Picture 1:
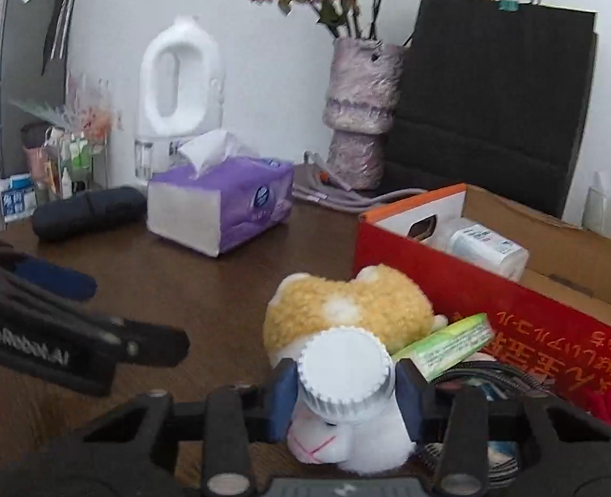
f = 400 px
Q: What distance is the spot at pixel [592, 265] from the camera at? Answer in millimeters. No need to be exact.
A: 350
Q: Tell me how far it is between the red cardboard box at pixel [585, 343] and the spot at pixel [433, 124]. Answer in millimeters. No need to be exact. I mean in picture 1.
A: 375
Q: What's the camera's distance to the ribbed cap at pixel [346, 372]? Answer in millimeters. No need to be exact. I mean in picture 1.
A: 126
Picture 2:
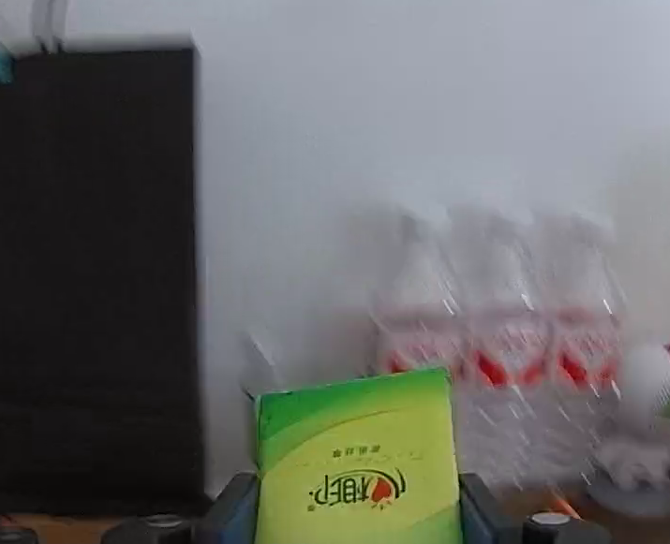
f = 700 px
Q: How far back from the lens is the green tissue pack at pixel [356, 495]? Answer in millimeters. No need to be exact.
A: 129
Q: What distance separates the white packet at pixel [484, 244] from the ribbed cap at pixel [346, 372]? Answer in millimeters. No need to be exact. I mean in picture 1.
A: 267
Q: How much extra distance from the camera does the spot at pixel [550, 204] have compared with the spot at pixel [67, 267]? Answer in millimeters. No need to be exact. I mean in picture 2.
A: 143
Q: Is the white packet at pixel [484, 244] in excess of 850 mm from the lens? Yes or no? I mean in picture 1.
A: no
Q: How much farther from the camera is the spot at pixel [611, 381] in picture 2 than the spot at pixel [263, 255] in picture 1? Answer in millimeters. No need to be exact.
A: 105
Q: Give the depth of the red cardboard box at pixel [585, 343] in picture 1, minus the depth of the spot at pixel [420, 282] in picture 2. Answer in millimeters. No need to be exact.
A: -270
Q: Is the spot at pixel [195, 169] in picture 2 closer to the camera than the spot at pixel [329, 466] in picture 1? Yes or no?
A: no
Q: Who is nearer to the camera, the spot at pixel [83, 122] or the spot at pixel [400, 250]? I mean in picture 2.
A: spot at pixel [83, 122]
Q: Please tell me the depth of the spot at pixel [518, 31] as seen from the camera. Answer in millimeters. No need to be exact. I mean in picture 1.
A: 380
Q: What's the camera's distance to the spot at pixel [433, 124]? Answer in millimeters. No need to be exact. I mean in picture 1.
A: 489
